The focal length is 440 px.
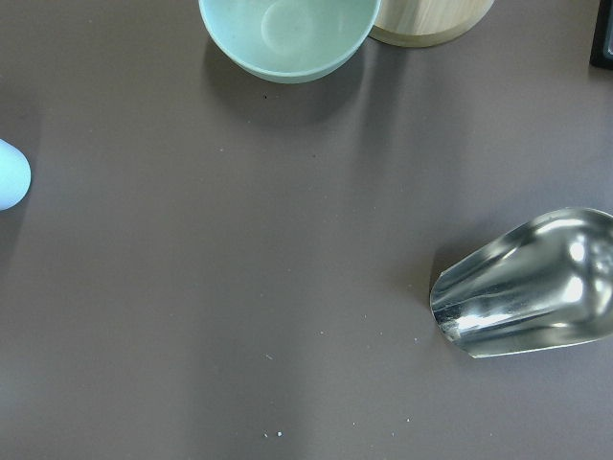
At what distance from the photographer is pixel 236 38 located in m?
0.354

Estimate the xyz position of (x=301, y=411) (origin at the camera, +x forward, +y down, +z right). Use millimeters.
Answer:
(355, 147, -5)

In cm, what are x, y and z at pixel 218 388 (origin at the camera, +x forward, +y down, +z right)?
(35.8, 13.0, -7.2)

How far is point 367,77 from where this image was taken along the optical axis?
0.375 meters

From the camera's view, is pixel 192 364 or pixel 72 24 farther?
pixel 72 24

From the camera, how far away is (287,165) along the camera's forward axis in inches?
14.60

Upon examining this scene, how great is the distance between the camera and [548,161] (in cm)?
36.4

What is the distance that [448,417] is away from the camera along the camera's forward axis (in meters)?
0.351

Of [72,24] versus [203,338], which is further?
[72,24]

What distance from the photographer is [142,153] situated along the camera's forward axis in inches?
14.79

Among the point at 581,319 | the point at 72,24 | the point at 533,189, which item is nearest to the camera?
the point at 581,319

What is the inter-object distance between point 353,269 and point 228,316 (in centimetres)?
11.0

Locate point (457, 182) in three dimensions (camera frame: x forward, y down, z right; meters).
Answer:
(0.365, -0.038, 0.123)

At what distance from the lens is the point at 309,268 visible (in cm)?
36.3

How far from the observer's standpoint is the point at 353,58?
0.376 metres

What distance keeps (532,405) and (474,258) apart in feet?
0.414

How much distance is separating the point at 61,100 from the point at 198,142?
0.414 ft

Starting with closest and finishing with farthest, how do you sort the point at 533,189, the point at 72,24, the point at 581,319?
the point at 581,319 → the point at 533,189 → the point at 72,24

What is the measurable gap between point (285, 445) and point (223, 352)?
0.089 meters

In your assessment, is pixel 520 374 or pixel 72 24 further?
pixel 72 24

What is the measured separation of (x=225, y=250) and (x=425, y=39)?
242 mm

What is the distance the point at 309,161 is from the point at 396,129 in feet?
0.252

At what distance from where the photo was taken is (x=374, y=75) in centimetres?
37.4
